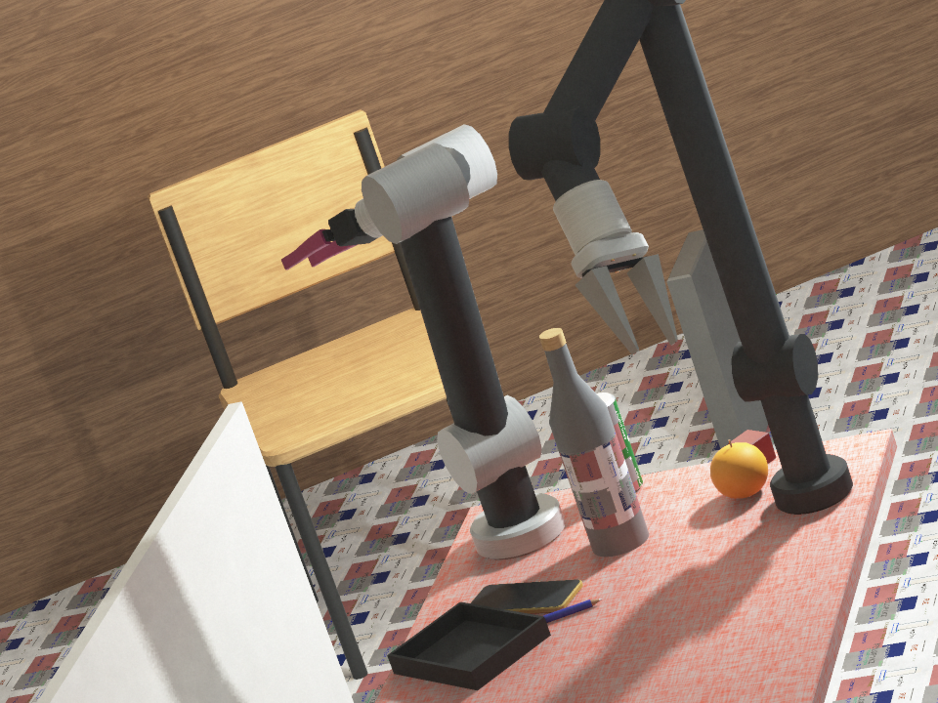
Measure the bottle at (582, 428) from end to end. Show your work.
Real size ~ 30.8 cm
Edges: (549, 329), (624, 552)
Size in pixels = sqrt((624 - 549)**2 + (552 - 329)**2) = 235 px
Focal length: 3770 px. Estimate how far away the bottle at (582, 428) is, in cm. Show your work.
Distance from the camera = focal length * real size / size in pixels = 3770 * 30.8 / 235 = 494.1 cm
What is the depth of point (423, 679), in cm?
463.8
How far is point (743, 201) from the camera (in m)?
4.60
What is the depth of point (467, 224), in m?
7.48
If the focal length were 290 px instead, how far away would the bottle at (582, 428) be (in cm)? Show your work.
Distance from the camera = focal length * real size / size in pixels = 290 * 30.8 / 235 = 38.0 cm
